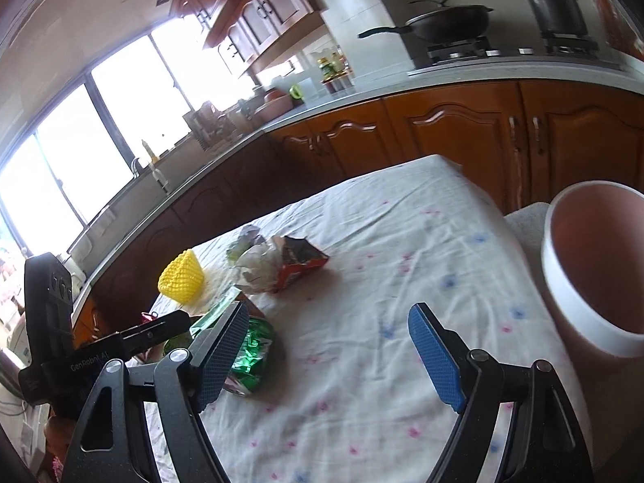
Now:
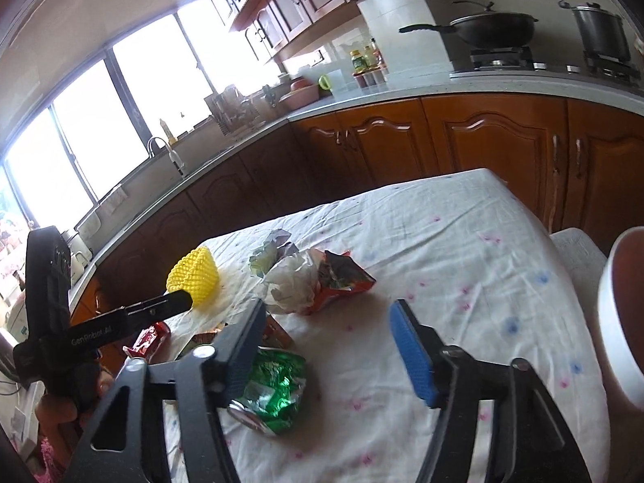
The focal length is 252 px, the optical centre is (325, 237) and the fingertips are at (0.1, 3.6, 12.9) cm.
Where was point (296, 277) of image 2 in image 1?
[264, 261]
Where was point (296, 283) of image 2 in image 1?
[264, 266]
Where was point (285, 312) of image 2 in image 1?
[256, 292]
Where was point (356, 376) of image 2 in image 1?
[313, 336]
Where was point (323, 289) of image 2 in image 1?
[286, 269]
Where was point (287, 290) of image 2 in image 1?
[257, 272]
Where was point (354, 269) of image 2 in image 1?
[312, 250]
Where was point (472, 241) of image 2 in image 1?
[414, 216]
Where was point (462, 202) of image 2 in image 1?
[408, 185]
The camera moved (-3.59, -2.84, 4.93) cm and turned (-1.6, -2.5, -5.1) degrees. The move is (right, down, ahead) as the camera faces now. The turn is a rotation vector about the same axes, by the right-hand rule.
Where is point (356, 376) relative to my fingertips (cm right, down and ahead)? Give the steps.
Match in image 1: (313, 336)
Lens distortion: too large to triangulate
Estimated depth: about 19.1 cm
Right of the camera: about 2.6 cm
Down from the camera: about 11.9 cm
From the fingertips = (right, down, depth) - fingertips = (2.6, 11.9, 19.1) - (0.1, 3.6, 12.9) = (2.5, 8.3, 6.2) cm
Between the fingers? no
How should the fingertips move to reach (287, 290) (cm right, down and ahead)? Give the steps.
Match in image 1: (257, 272)
Lens distortion: small
Corrected for the turn = (257, 272) rotated by (1.6, 2.5, 5.1) degrees = (266, 259)
Parallax in y = 259 - 290 = -31 px
Pixels from centre = 259 - 237 = 22 px
Depth = (focal length * move down - pixels from centre * move ahead) / parallax = (252 * (-2.84) - 22 * 4.93) / (-31) = (-715.68 - 108.46) / (-31) = -824.14 / (-31) = 26.6 cm
Right of the camera: about -4.2 cm
Down from the camera: about 5.7 cm
From the fingertips = (right, down, depth) - fingertips = (-4.2, 5.7, 26.6) - (0.1, 3.6, 12.9) = (-4.3, 2.1, 13.7) cm
Between the fingers? no
